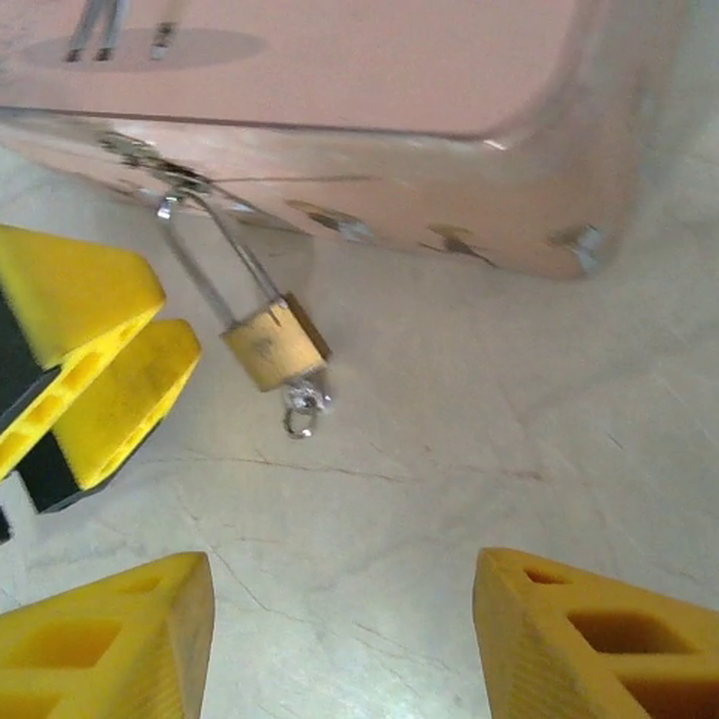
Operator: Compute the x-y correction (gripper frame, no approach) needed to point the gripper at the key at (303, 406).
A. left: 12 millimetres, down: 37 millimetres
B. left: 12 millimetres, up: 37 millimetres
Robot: A
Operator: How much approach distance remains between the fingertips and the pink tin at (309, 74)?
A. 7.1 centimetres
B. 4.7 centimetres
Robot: A
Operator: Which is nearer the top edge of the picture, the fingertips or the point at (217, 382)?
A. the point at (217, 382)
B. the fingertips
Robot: A
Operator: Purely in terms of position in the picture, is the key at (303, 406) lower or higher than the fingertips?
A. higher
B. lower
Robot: A
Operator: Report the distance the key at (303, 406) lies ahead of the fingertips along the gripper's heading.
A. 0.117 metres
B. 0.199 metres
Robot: A
